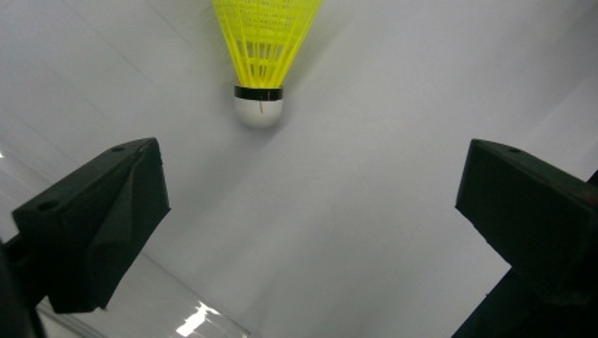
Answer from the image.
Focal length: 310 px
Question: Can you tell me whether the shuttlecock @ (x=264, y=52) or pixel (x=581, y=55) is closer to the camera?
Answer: shuttlecock @ (x=264, y=52)

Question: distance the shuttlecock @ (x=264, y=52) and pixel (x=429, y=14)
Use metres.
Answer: 0.122

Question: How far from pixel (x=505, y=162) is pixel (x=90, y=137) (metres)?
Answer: 0.186

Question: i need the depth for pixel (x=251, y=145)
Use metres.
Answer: 0.183

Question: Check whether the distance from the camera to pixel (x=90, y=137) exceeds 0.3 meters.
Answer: No

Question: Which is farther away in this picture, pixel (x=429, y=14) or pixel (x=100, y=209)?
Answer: pixel (x=429, y=14)

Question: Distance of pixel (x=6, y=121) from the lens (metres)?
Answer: 0.154

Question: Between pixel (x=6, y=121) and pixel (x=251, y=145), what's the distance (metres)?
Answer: 0.124

